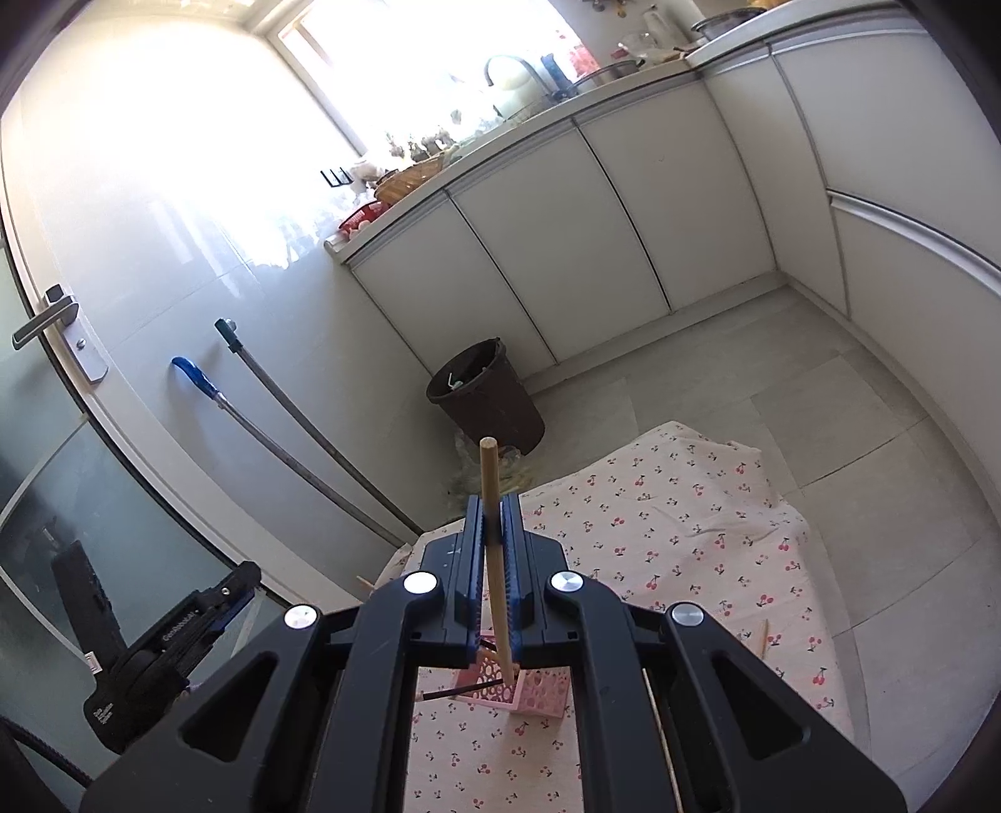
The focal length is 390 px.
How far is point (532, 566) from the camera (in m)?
0.088
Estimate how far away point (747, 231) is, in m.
0.853
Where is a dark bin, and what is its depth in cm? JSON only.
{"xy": [492, 402], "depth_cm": 101.3}
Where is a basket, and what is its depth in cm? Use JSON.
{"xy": [408, 179], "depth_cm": 100.2}
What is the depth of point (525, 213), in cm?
94.6
